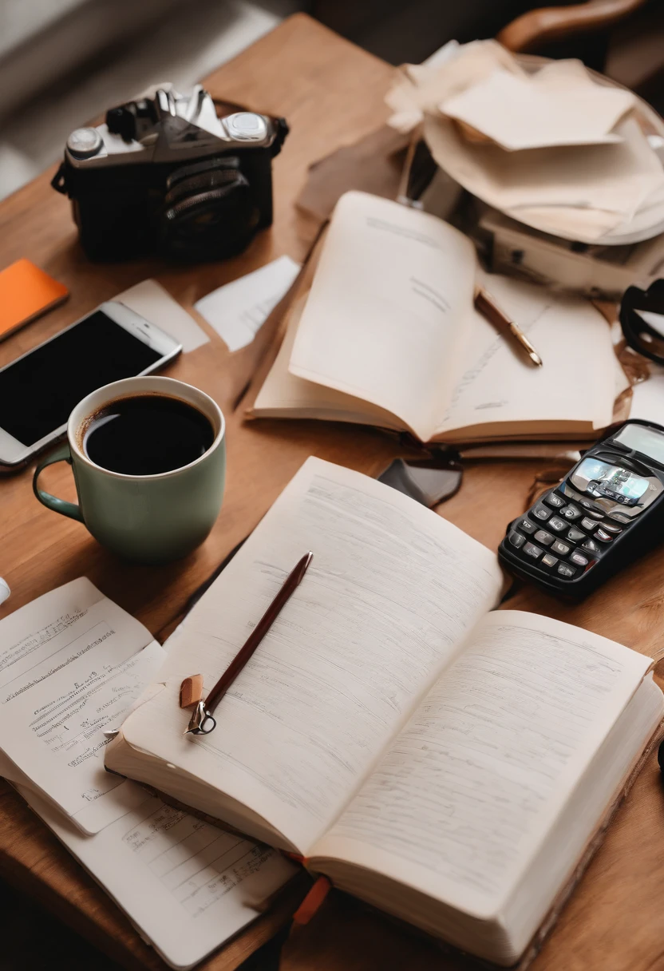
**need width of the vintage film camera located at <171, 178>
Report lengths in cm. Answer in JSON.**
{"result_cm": 13.8}

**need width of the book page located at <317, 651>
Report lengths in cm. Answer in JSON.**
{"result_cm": 11.9}

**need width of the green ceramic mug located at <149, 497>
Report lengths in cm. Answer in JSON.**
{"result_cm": 9.0}

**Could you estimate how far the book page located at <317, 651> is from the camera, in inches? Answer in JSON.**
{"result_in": 25.8}

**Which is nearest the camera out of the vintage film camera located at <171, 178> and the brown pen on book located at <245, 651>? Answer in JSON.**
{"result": "brown pen on book"}

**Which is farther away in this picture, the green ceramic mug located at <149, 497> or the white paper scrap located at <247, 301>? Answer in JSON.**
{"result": "white paper scrap"}

